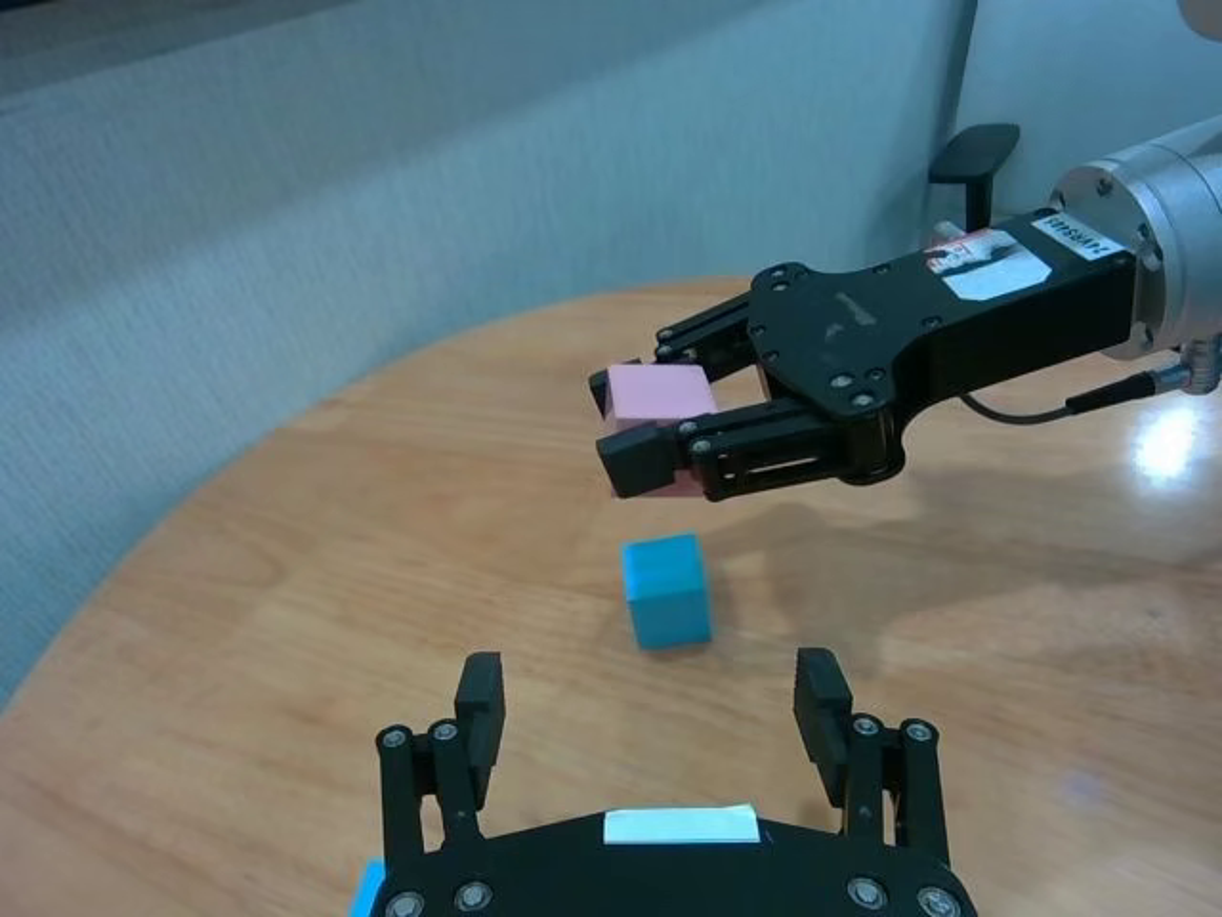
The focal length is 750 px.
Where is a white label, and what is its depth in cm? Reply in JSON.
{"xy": [1089, 243], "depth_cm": 20.1}
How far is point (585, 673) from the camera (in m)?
0.29
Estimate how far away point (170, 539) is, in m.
0.41
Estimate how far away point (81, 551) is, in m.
0.41
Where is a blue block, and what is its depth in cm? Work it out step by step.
Position in the image: (663, 572)
Edges: (658, 540), (675, 643)
Size in pixels = sqrt((675 - 658)^2 + (643 - 540)^2) = 104 px
Real size ≈ 4.1 cm
Distance from the camera = focal length * real size / size in pixels = 750 * 4.1 / 104 = 29.6 cm
